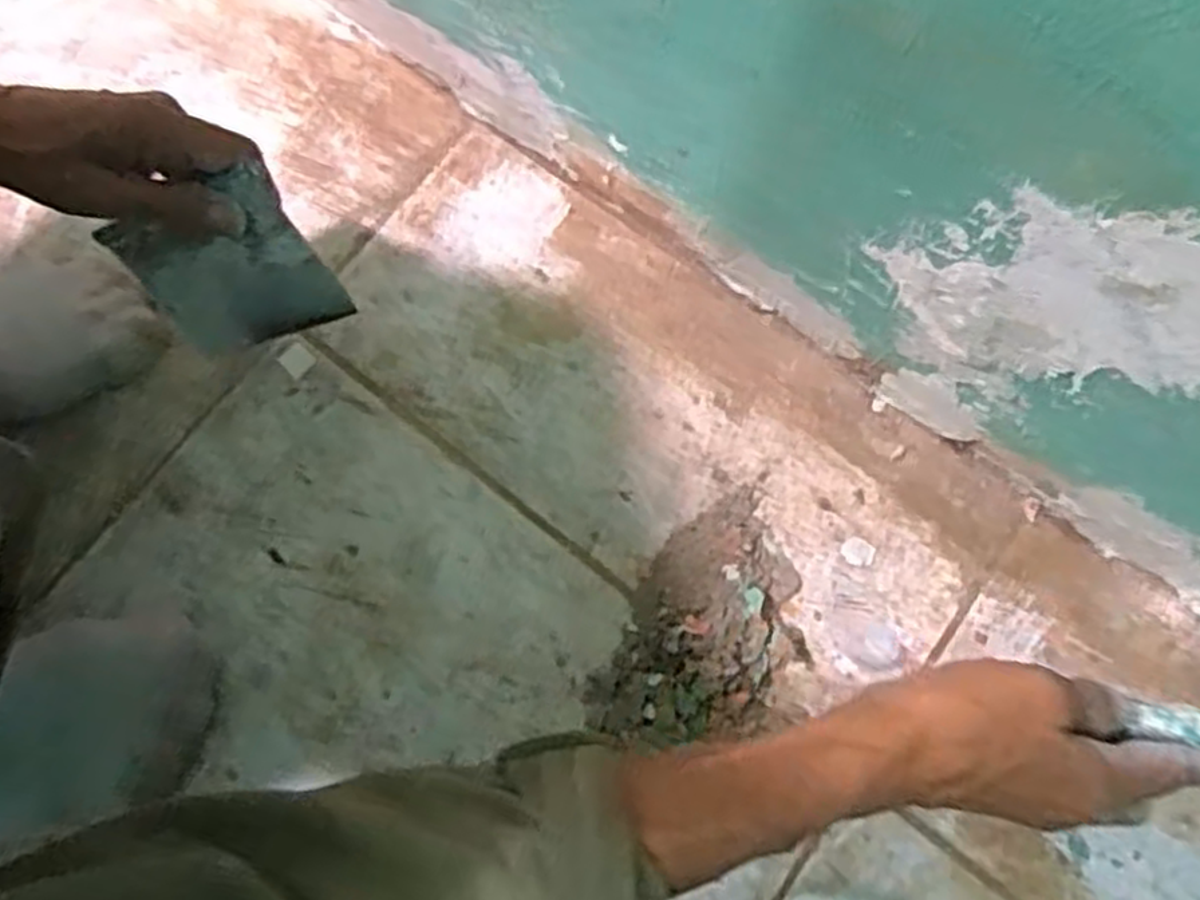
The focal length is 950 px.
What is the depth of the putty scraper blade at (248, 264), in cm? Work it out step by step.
Opposite edges: (212, 177), (315, 329)
Real span ~ 9.4 cm
Apparent span = sqrt((315 - 212)**2 + (329 - 177)**2) = 184 px
Distance from the camera = focal length * real span / apparent span = 950 * 9.4 / 184 = 48.5 cm
